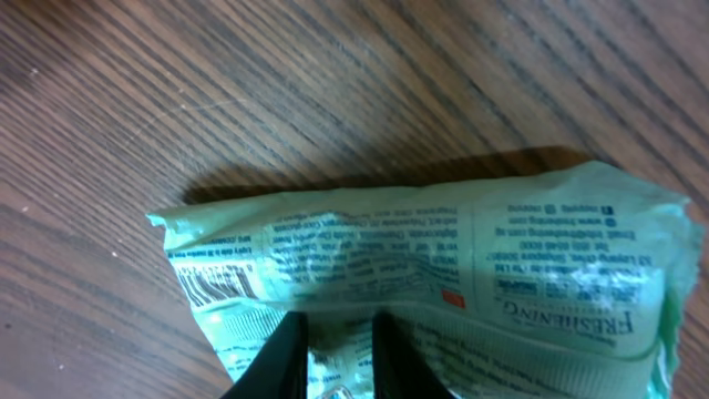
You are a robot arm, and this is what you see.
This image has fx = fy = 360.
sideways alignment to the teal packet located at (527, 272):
right 0.035 meters
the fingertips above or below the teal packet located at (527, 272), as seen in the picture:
below
